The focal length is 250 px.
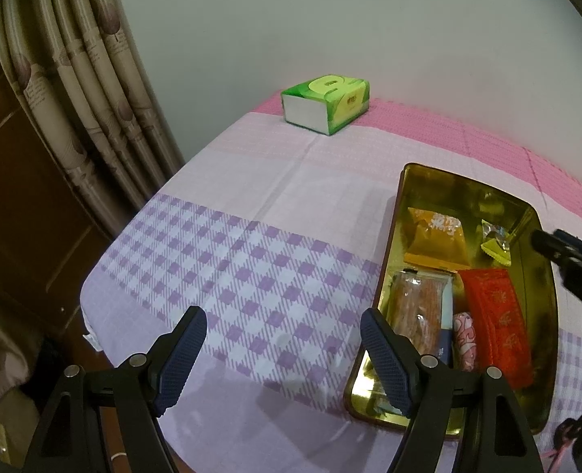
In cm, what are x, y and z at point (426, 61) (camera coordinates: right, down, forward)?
(26.0, -33.2, 33.7)

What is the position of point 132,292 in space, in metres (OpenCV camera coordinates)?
(-0.174, 0.061, 0.230)

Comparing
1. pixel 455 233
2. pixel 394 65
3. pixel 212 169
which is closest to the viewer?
pixel 455 233

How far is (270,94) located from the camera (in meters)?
0.563

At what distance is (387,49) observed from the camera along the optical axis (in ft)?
1.169

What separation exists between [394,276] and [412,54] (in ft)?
1.434

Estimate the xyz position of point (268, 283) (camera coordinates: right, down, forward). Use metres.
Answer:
(-0.020, 0.042, 0.221)

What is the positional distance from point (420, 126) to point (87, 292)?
575 mm

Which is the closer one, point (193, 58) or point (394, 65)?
point (394, 65)

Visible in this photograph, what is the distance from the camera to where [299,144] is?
1.165 ft

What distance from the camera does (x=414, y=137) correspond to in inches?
13.83

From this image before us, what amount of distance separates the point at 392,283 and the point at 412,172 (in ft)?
0.430

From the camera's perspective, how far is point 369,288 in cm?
20.7

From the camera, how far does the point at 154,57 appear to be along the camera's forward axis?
1.901ft

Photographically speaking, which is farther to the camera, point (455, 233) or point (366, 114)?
point (366, 114)

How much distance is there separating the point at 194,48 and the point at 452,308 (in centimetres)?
79.4

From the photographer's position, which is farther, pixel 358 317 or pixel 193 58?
pixel 193 58

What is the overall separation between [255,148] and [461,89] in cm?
41.5

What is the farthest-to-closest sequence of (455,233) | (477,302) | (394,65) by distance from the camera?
(394,65)
(455,233)
(477,302)

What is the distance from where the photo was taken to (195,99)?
2.210 ft

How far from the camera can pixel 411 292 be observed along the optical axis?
16.4cm

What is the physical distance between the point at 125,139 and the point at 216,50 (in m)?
0.458

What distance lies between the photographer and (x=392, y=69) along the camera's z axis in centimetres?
38.5
